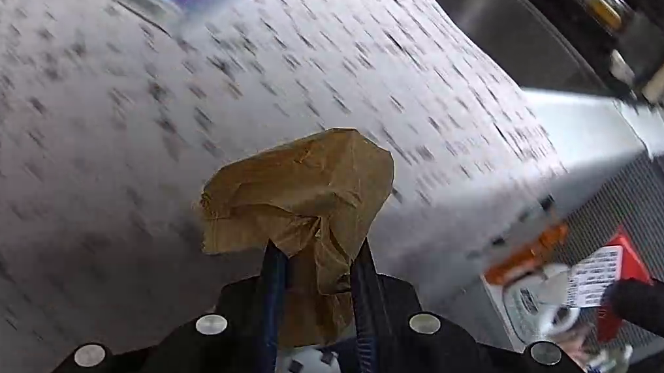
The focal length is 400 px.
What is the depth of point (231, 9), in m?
0.275
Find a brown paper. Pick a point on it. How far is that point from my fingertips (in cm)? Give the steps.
Where the fingertips would meet: at (313, 253), depth: about 13.1 cm
Brown paper: at (313, 197), depth: about 11.0 cm
Forward = object depth - fingertip depth = 11.0 - 13.1 = -2.1 cm
Right of the fingertips: about 0.0 cm
Down from the fingertips: about -2.1 cm
Total distance = sqrt(forward^2 + right^2 + down^2) = sqrt((-2.1)^2 + 0.0^2 + (-2.1)^2) = 3.0 cm
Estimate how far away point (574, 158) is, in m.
0.329
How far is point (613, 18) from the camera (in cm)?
49.9
